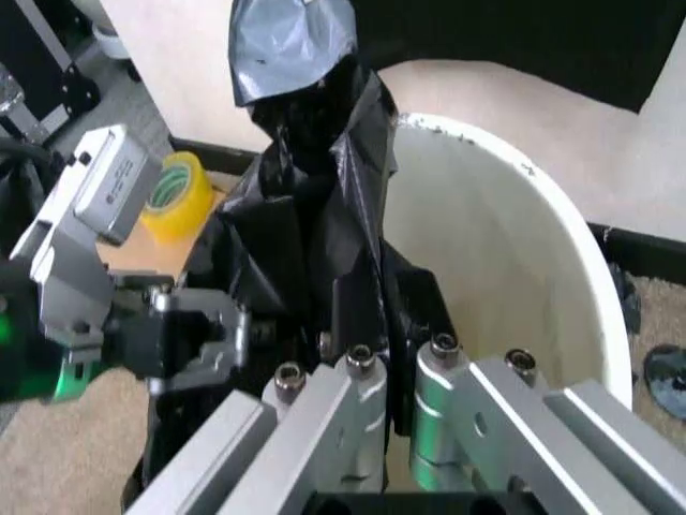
1. Determine whether the point at (341, 420) or the point at (487, 60) is closer to the camera. Format: JSON
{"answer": "point at (341, 420)"}
2. Estimate depth: the point at (440, 43). In cm, please. Format: JSON
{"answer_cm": 33.5}
3. When you look at this picture and think about how far things are from the camera, which would you say is nearer, the point at (38, 476) or the point at (51, 67)? Format: JSON
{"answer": "point at (38, 476)"}
4. Need to know how much deeper the point at (162, 104) is than the point at (488, 33). In cm, please. Format: JSON
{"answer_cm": 37.0}
5. Measure the point at (488, 33) to the point at (162, 104), straight line. In cm, please. Format: JSON
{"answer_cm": 61.1}
